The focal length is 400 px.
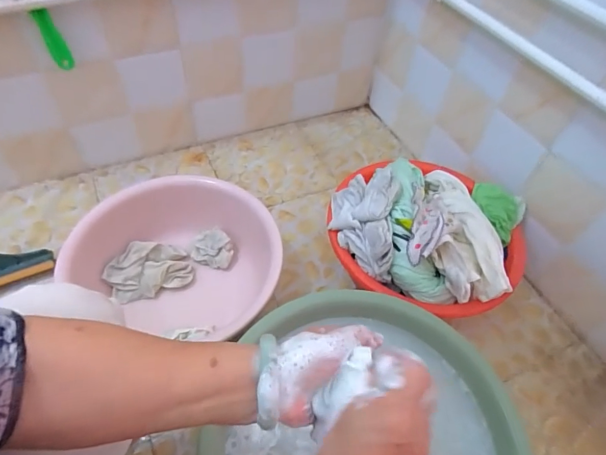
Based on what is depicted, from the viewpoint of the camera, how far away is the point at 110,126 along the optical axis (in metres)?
0.998

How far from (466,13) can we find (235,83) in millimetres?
567

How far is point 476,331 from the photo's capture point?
0.841 m

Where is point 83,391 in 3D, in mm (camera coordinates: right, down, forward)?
(-153, 114, 277)

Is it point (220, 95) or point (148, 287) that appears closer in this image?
point (148, 287)

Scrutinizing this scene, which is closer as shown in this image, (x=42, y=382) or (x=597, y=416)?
(x=42, y=382)

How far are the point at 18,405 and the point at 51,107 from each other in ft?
2.691

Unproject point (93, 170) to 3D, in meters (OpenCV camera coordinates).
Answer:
(-0.546, -0.150, 1.037)

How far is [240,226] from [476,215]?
1.595 ft

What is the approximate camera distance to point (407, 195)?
0.790 m

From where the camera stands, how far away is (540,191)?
838 mm

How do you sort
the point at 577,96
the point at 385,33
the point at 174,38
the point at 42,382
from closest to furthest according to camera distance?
1. the point at 42,382
2. the point at 577,96
3. the point at 174,38
4. the point at 385,33

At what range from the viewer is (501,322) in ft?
2.712

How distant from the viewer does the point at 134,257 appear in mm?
842

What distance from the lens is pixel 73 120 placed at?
3.048 ft

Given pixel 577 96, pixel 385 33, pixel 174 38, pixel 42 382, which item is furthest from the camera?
pixel 385 33

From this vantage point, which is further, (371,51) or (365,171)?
(371,51)

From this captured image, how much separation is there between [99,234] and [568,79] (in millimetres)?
918

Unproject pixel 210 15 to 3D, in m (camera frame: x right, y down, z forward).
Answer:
(-0.203, -0.468, 0.875)

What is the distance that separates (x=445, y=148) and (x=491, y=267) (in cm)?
45.8

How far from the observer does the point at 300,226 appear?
0.992 metres

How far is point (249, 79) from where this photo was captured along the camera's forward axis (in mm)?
1046

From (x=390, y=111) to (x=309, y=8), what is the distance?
1.255 ft
